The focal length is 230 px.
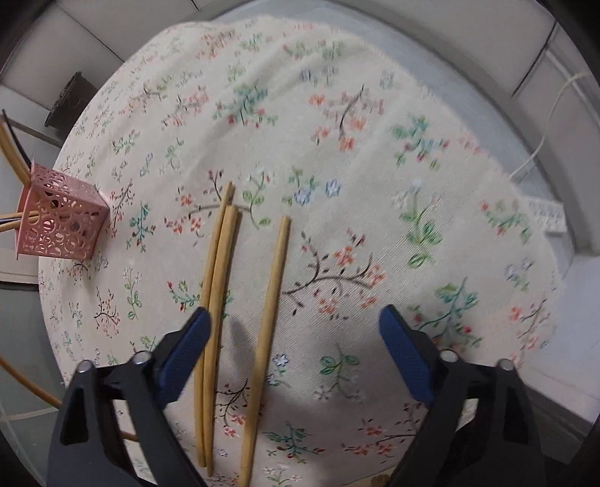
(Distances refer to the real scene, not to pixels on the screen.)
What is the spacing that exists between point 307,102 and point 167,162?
0.122m

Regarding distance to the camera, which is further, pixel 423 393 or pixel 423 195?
pixel 423 195

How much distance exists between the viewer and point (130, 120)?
18.6 cm

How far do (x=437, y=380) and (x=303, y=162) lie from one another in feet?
0.437

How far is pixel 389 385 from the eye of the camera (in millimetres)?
109

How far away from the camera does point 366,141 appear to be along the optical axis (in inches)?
5.10

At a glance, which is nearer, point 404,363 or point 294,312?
point 404,363

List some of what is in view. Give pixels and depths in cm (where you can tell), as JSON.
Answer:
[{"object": "round table", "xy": [375, 169], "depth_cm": 12.7}, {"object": "holder", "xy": [58, 221]}, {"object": "white power strip", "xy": [548, 219]}]

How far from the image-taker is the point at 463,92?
0.119 meters

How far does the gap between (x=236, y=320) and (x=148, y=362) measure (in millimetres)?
72

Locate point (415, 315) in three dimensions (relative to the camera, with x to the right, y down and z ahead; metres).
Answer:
(0.067, 0.037, 0.112)

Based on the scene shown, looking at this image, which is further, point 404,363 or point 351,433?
point 351,433

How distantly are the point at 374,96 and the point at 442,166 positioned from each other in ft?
0.224

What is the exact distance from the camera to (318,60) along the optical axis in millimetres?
141

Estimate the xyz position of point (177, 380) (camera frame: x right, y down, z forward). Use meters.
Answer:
(-0.046, 0.052, 0.071)

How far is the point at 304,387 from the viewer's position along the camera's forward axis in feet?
0.394

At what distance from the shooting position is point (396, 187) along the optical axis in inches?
4.84

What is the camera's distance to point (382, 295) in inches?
4.69
